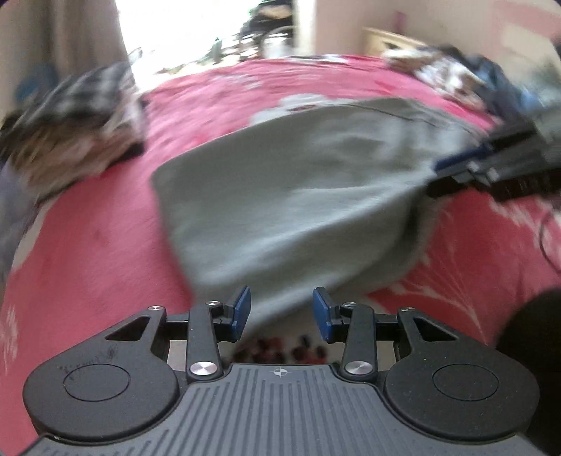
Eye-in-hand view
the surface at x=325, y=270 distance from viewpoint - 18.8 cm
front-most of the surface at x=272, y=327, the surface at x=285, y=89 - the surface at x=272, y=327
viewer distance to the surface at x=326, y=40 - 144.7 cm
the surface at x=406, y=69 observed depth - 67.5 cm
